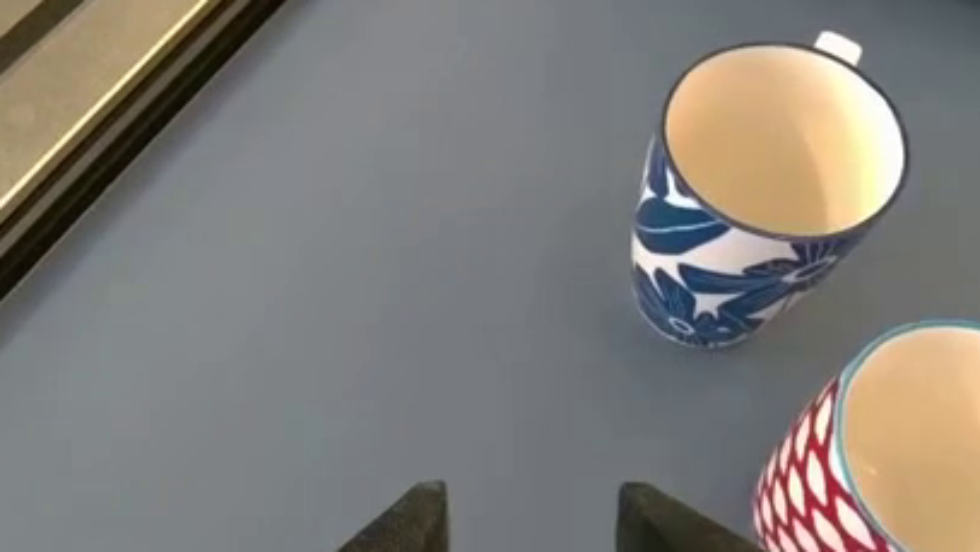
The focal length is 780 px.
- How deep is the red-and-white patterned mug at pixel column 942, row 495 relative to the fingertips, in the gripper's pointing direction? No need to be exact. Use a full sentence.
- Along where the gripper points, the separation between its tips and the red-and-white patterned mug at pixel column 942, row 495 is 0.16 m.
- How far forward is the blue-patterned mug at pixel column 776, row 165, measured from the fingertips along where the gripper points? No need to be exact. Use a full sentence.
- The fingertips would come level with the blue-patterned mug at pixel column 776, row 165 after a forward move of 0.21 m.
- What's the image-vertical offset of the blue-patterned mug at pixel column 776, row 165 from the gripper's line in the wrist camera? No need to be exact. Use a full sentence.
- The TCP, moving up or down in the tool frame to center on the blue-patterned mug at pixel column 776, row 165, needs to go 0.03 m up.
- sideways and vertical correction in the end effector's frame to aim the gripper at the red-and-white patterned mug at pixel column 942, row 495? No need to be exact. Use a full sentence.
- It's 0.16 m right and 0.08 m down in the gripper's frame.
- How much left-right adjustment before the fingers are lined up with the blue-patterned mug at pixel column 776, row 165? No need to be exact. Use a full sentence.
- With respect to the gripper tips, the lateral displacement of the blue-patterned mug at pixel column 776, row 165 is 0.11 m right.
